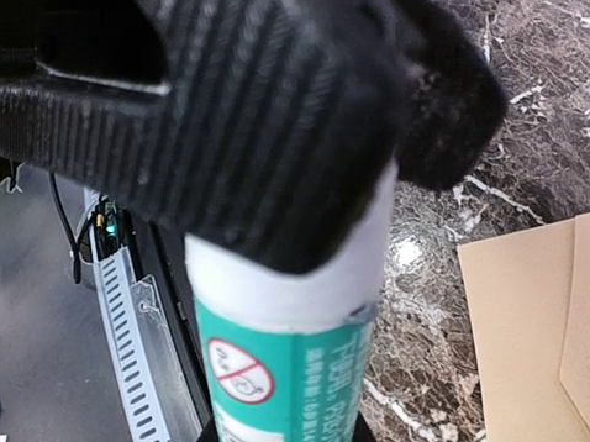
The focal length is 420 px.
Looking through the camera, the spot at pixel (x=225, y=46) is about 3.1 centimetres away.
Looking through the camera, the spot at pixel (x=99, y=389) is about 34.1 centimetres away.
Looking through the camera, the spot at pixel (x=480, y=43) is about 37.7 centimetres away.
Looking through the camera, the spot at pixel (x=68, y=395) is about 35.0 centimetres away.
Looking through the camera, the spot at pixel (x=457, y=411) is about 23.7 centimetres away.
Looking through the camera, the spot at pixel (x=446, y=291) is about 27.9 centimetres away.
